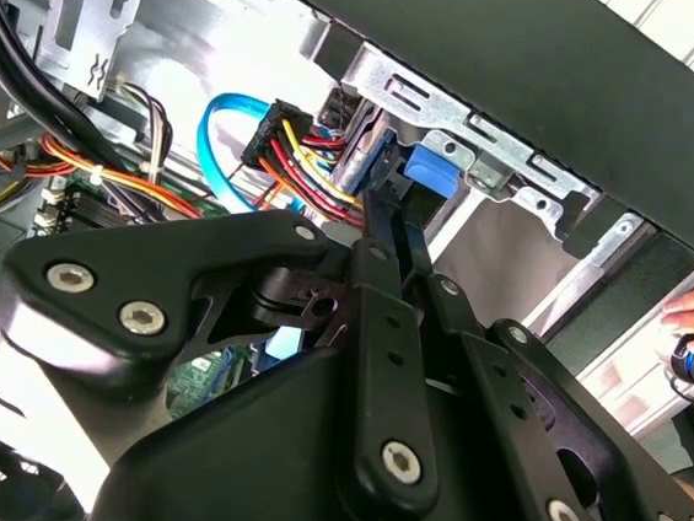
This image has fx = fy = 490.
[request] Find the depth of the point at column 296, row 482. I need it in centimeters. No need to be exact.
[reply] about 6 cm
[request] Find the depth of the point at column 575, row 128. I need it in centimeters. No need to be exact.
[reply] about 13 cm
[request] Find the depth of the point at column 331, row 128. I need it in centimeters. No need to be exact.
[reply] about 26 cm
